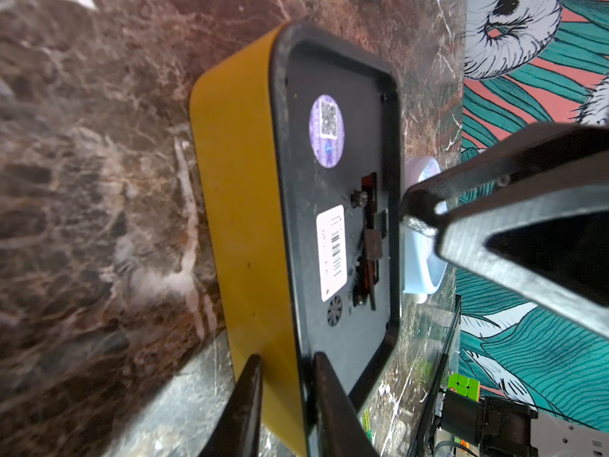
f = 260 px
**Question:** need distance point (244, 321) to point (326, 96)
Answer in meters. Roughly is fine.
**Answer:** 0.08 m

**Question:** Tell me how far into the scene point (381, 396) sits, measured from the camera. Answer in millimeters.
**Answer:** 274 mm

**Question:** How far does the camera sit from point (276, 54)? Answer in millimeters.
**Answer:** 64 mm

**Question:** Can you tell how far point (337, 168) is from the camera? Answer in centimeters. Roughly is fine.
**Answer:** 10 cm

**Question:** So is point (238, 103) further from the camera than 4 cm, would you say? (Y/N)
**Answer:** Y

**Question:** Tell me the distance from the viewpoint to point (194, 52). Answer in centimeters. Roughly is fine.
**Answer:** 9 cm

